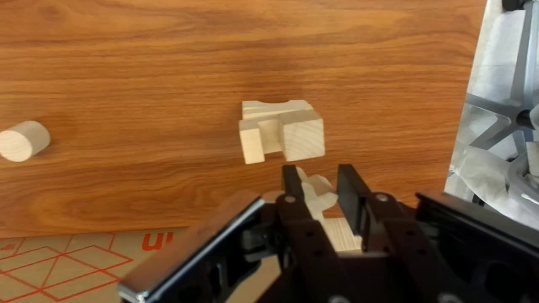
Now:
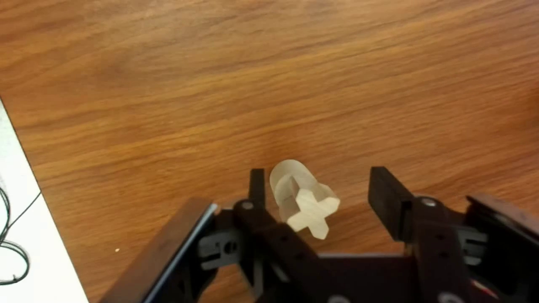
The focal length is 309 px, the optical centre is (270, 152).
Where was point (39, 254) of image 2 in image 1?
out of view
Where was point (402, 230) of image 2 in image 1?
on the gripper
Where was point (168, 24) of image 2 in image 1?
out of view
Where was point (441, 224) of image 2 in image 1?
on the gripper
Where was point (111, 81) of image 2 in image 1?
out of view
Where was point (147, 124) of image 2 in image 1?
out of view
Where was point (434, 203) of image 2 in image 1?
on the gripper
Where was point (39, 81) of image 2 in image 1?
out of view
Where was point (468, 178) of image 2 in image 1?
[173, 159]
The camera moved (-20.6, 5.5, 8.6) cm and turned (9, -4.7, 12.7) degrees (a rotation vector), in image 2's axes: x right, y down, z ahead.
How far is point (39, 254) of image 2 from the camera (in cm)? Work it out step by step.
In image 1: out of view, so can't triangulate
Estimated depth ≈ 89.0 cm
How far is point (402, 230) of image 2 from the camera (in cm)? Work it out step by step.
In image 1: it moves with the camera, so can't triangulate
Estimated depth ≈ 12.6 cm
